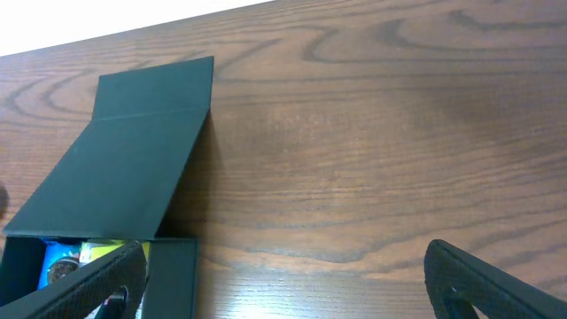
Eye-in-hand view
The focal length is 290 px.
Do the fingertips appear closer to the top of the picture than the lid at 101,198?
no
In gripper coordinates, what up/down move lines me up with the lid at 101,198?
down: 9.9 centimetres
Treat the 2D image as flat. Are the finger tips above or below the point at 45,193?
below
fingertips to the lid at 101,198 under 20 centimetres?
no
